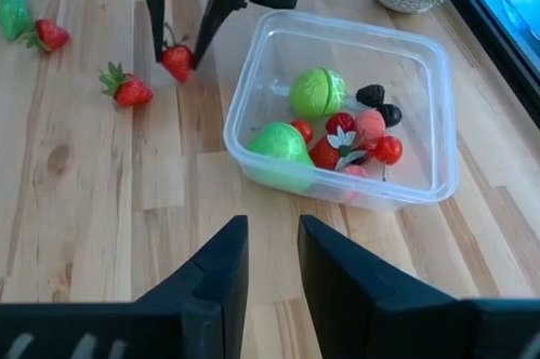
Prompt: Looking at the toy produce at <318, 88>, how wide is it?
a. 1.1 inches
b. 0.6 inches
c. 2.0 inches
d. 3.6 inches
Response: c.

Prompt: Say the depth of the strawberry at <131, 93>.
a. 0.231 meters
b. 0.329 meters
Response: b.

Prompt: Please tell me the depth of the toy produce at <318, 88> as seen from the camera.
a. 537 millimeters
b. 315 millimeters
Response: b.

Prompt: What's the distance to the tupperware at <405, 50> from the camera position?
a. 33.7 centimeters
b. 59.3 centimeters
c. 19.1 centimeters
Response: a.

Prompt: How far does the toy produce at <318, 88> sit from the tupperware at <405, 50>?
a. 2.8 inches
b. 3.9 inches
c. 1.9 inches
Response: b.

